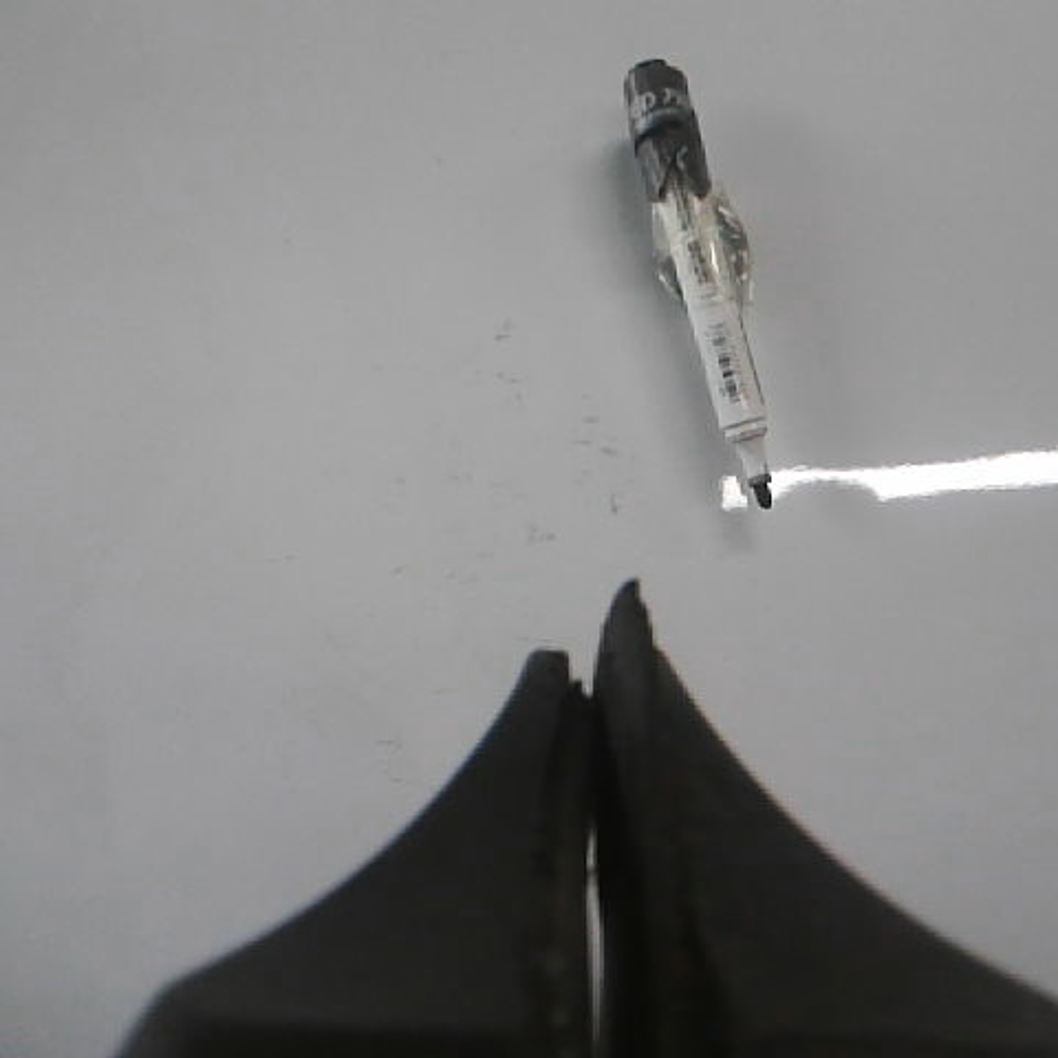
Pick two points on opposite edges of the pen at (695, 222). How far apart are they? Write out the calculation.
True span ≈ 13.4 cm
Edges: (662, 60), (753, 498)
Span in the image = √((753 − 662)² + (498 − 60)²) = 447 px
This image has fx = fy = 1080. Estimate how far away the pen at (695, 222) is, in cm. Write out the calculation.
Distance = focal length × true span / span in the image = 1080 × 13.4 / 447 = 32.4 cm
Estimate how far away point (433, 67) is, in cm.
35.5
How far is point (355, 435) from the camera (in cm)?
34.9
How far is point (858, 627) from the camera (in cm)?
33.4
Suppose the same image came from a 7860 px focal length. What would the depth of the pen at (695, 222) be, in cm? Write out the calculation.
Distance = focal length × true span / span in the image = 7860 × 13.4 / 447 = 235.6 cm
